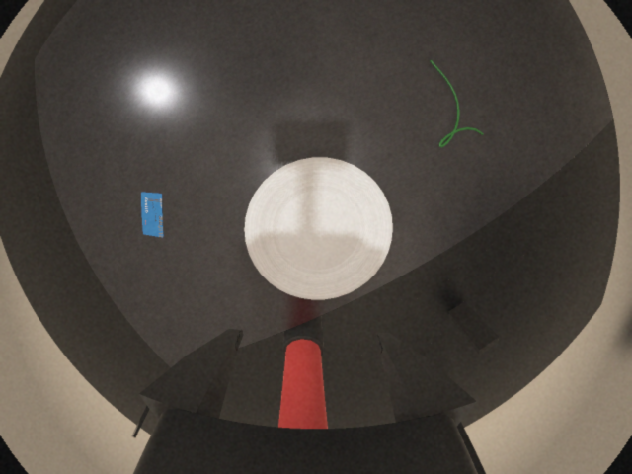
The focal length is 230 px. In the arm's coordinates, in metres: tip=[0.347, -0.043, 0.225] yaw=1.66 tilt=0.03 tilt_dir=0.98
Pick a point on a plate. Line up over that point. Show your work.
Plate: at (318, 228)
Spot straight below the gripper: (307, 229)
Error right in the image ≈ 0.018 m
Error up in the image ≈ 0.001 m
Image right, in the arm's axes = (cos(yaw), sin(yaw)) = (cos(1.66), sin(1.66)) = (-0.089, 0.996)
Image up, in the arm's axes = (-sin(yaw), cos(yaw)) = (-0.996, -0.089)
Move = error right * image right + error up * image up = 0.018 * (-0.089, 0.996) + 0.001 * (-0.996, -0.089) = (-0.003, 0.018) m
Goal = tip + move = (0.347, -0.043) + (-0.003, 0.018) = (0.344, -0.025) m
Length of the move = sqrt((-0.003)^2 + 0.018^2) = 0.018 m
Lined up before moving (within 0.02 m)? 0.018 < 0.02, so yes
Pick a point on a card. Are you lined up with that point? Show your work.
Card: at (152, 213)
Spot straight below the gripper: (307, 229)
Error right in the image ≈ -0.301 m
Error up in the image ≈ 0.027 m
Image right, in the arm's axes = (cos(yaw), sin(yaw)) = (cos(1.66), sin(1.66)) = (-0.089, 0.996)
Image up, in the arm's axes = (-sin(yaw), cos(yaw)) = (-0.996, -0.089)
Move = error right * image right + error up * image up = -0.301 * (-0.089, 0.996) + 0.027 * (-0.996, -0.089) = (0.000, -0.302) m
Goal = tip + move = (0.347, -0.043) + (0.000, -0.302) = (0.347, -0.345) m
Length of the move = sqrt(0.000^2 + (-0.302)^2) = 0.302 m
Lined up (within 0.02 m)? 0.302 >= 0.02, so no
